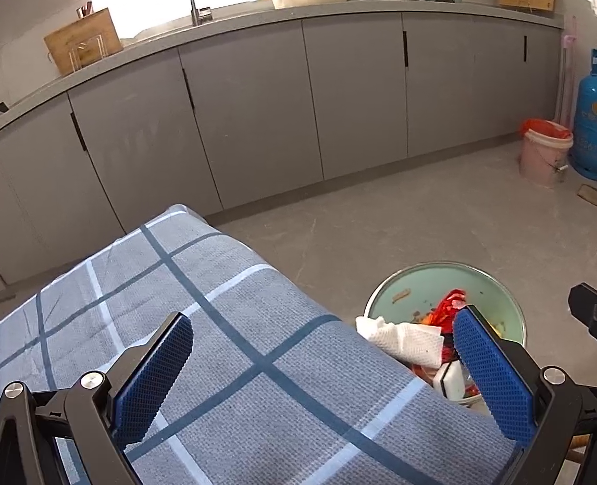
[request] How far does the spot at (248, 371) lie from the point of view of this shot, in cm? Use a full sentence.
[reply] The spot at (248, 371) has a depth from the camera of 25.8 centimetres.
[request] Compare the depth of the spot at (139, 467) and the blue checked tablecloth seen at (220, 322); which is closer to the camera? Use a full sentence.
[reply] When the spot at (139, 467) and the blue checked tablecloth seen at (220, 322) are compared by distance to the camera, the closer is the spot at (139, 467).
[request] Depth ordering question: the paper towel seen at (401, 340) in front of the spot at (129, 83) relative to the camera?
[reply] yes
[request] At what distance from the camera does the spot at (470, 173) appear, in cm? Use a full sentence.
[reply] Along the camera's viewing axis, the spot at (470, 173) is 131.2 centimetres out.
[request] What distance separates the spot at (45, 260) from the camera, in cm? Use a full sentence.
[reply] The estimated depth of the spot at (45, 260) from the camera is 110.9 centimetres.
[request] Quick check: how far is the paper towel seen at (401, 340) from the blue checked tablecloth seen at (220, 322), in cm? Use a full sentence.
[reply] Measured point to point, the paper towel seen at (401, 340) and the blue checked tablecloth seen at (220, 322) are 18.8 centimetres apart.
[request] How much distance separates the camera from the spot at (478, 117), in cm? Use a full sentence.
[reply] The spot at (478, 117) has a depth from the camera of 132.2 centimetres.
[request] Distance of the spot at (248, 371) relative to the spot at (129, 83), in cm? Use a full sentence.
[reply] The real-world distance between the spot at (129, 83) and the spot at (248, 371) is approximately 101.7 centimetres.
